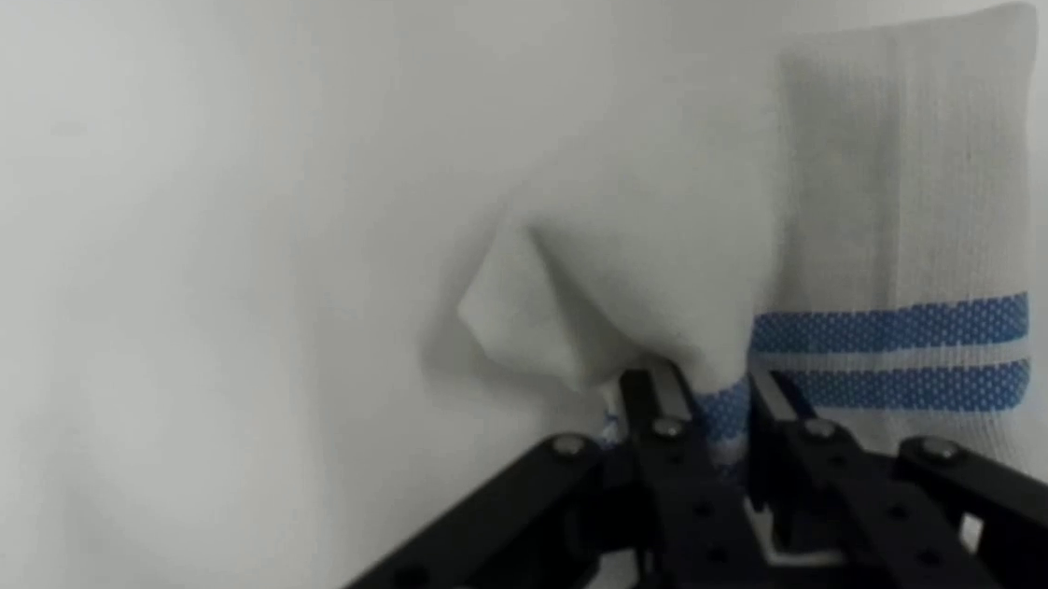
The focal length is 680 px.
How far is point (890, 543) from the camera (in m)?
0.093
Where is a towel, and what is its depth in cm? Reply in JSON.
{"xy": [778, 217], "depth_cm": 15.3}
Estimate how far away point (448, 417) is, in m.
0.182
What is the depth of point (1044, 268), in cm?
17.4
